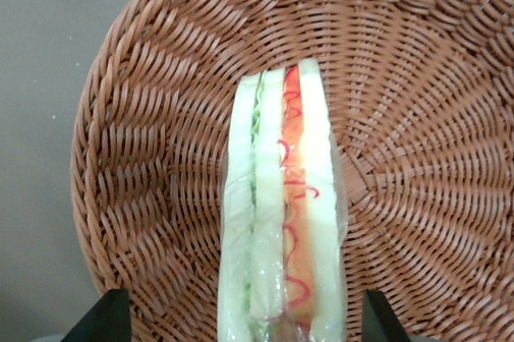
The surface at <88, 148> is 5 centimetres above the table.
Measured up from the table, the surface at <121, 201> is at 4 centimetres.
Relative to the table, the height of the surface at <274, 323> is 12 centimetres.
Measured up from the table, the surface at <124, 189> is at 3 centimetres.
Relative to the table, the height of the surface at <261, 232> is 10 centimetres.
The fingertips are 10 centimetres off the table.
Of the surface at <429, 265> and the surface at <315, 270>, the surface at <429, 265> is lower.
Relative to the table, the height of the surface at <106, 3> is 0 centimetres.
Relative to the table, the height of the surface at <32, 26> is 0 centimetres.
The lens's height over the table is 26 centimetres.
